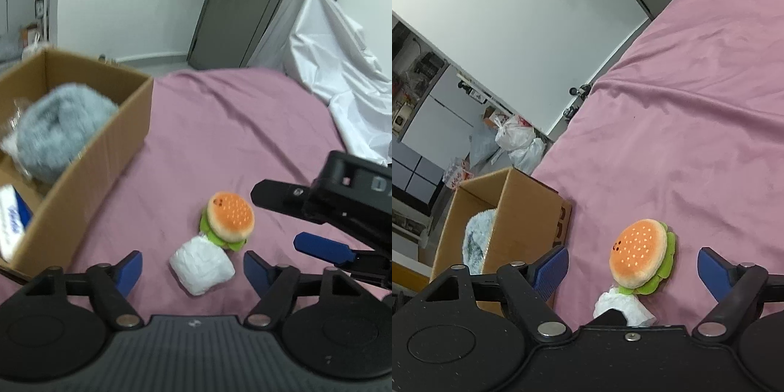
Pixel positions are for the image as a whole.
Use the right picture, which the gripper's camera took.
how far away is the surface at x=706, y=36 from the burger @ x=642, y=257
10.9 inches
what's the gap in depth from the surface at x=534, y=298 to the burger @ x=642, y=257
4.2 inches
Is the surface at x=635, y=234 farther from the camera than the surface at x=399, y=174, or is it the other way around?
The surface at x=399, y=174
